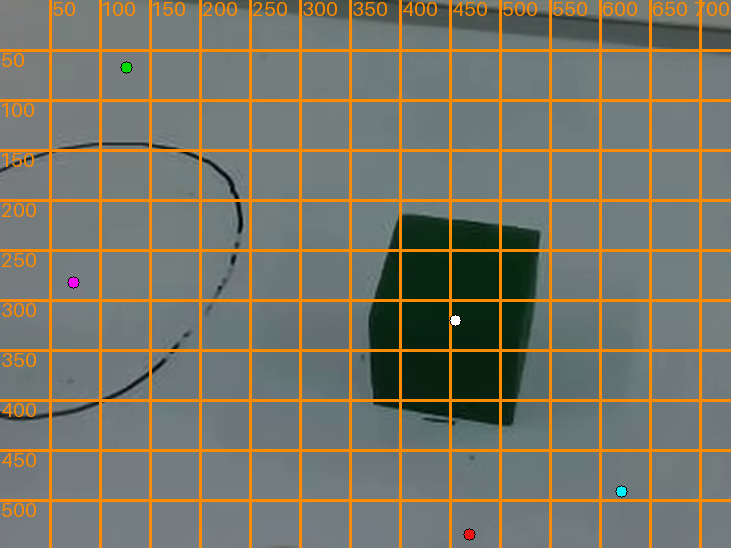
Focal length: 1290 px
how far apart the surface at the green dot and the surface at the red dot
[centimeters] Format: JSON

{"estimate_cm": 28}

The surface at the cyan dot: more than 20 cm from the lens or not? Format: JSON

{"estimate": true}

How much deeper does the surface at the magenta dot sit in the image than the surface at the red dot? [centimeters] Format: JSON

{"estimate_cm": 8}

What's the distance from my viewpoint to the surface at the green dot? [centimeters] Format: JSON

{"estimate_cm": 58}

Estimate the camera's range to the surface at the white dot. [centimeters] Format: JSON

{"estimate_cm": 41}

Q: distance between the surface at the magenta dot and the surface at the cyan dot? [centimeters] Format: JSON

{"estimate_cm": 22}

